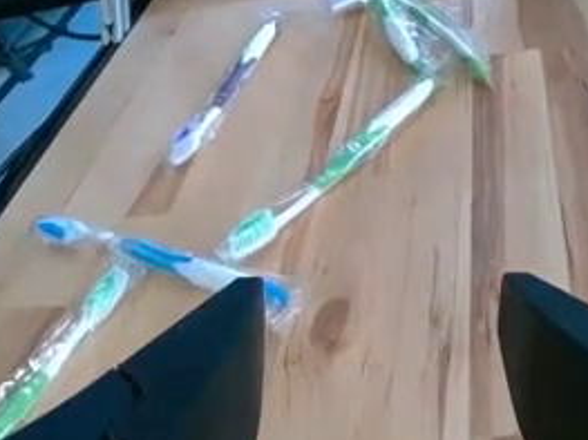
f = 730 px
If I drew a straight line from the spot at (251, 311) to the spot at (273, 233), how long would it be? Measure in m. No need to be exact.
0.31 m
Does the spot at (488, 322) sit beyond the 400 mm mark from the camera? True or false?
false
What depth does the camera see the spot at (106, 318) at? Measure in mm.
387 mm
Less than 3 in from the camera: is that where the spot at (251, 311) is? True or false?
false
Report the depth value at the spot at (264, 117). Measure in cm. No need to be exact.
49 cm
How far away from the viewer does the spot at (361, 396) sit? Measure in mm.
308 mm
